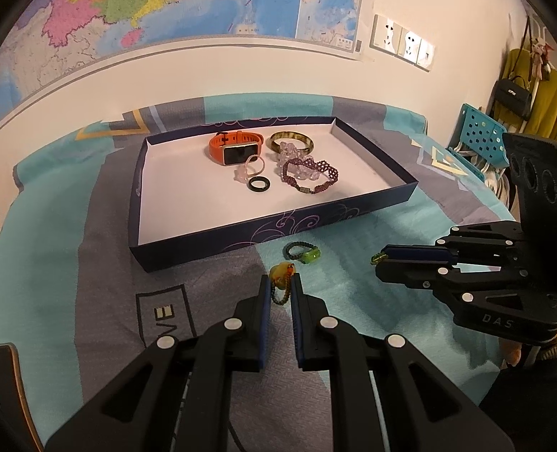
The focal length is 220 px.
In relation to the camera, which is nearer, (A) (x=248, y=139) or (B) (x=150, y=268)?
(B) (x=150, y=268)

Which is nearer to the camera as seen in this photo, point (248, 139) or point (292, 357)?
point (292, 357)

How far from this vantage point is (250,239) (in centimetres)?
16.8

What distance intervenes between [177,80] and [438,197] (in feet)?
1.465

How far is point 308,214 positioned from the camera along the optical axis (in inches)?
6.86

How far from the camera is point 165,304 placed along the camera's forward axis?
0.133m

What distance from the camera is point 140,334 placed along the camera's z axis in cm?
11.3

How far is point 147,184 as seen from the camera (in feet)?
0.692

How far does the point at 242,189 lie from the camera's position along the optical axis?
22.0 cm

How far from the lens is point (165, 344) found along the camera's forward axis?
0.064 m

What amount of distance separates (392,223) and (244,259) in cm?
15.7

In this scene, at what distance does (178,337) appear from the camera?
0.120m

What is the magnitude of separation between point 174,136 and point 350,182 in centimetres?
23.2

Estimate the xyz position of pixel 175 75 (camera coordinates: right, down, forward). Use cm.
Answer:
(-16.5, -24.1, 26.6)

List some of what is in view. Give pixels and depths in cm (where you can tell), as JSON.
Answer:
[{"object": "green ring", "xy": [301, 251]}, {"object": "teal perforated rack", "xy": [481, 134]}, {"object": "purple bracelet", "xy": [313, 174]}, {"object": "yellow-orange pendant", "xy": [282, 273], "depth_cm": 12.6}, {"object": "dark blue tray", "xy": [242, 234], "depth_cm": 15.9}, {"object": "black ring", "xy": [259, 184]}]

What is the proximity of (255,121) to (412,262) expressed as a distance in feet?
0.863

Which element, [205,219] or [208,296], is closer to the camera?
[208,296]

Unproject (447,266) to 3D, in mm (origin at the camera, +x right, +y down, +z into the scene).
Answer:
(109, 26, 109)
